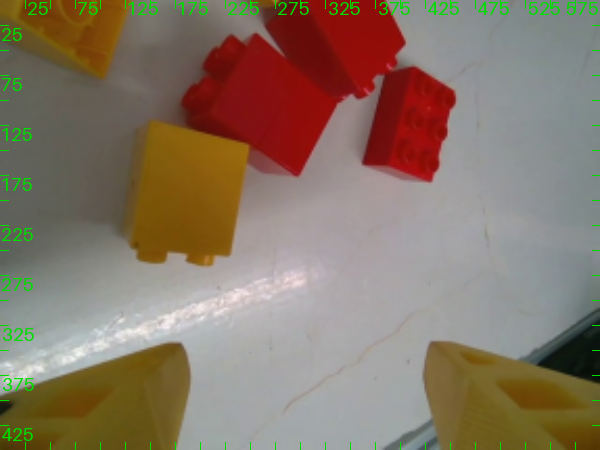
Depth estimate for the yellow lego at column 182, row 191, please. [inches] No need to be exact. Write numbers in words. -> four inches
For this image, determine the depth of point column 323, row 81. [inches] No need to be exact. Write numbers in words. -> six inches
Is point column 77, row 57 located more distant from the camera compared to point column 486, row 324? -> no
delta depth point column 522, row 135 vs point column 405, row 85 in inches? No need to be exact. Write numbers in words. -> three inches
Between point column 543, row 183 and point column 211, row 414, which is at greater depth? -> point column 543, row 183
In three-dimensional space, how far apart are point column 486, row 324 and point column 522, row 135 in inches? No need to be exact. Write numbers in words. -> five inches
